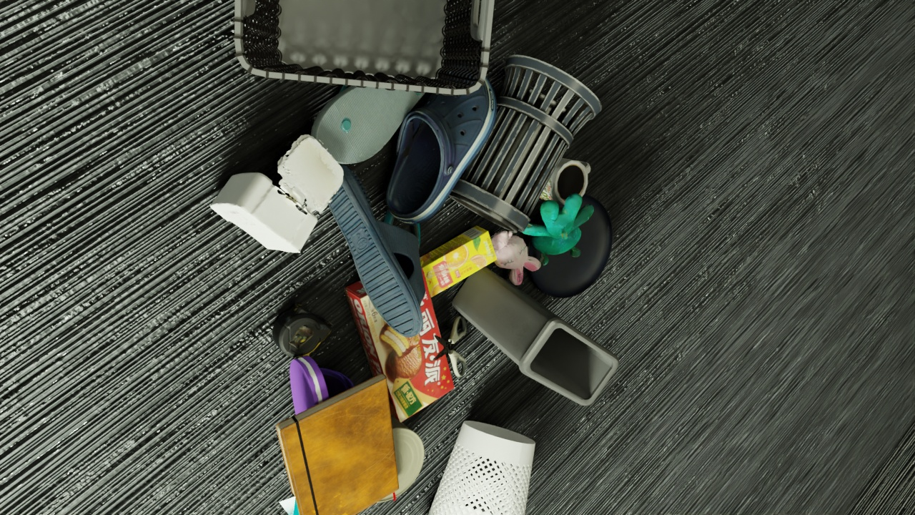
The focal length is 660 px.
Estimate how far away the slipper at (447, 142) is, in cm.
93.7
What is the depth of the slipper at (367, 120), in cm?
92.7
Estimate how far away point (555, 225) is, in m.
1.067
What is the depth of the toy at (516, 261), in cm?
112.0
